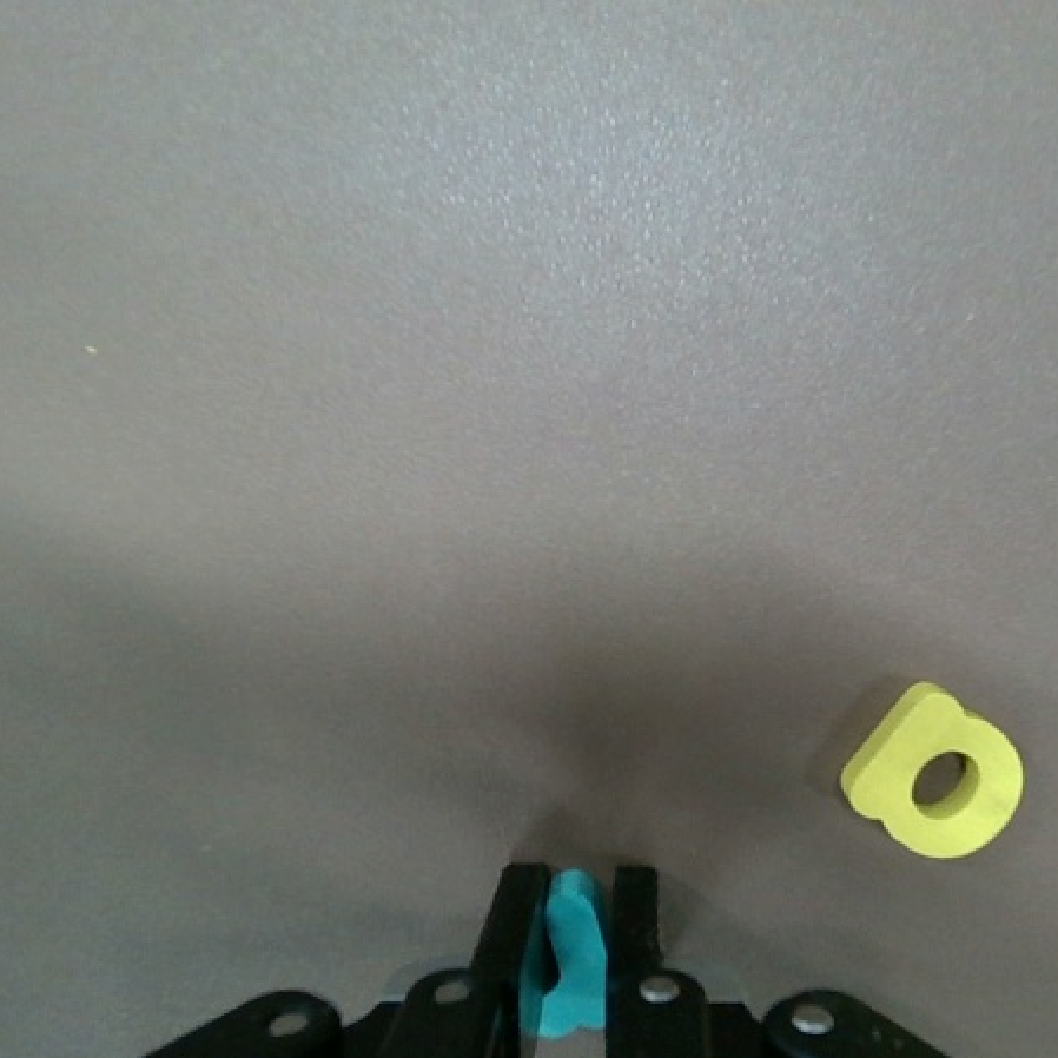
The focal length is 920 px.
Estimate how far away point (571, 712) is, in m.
0.150
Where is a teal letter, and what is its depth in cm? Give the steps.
Position in the image: (566, 955)
Edge pixels: (572, 870), (572, 1030)
Apparent span = 1030 - 870 = 160 px
Physical span ≈ 2.6 cm
Distance from the camera = focal length * physical span / apparent span = 920 * 2.6 / 160 = 14.9 cm
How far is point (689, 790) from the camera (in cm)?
15.2
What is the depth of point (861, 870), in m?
0.155
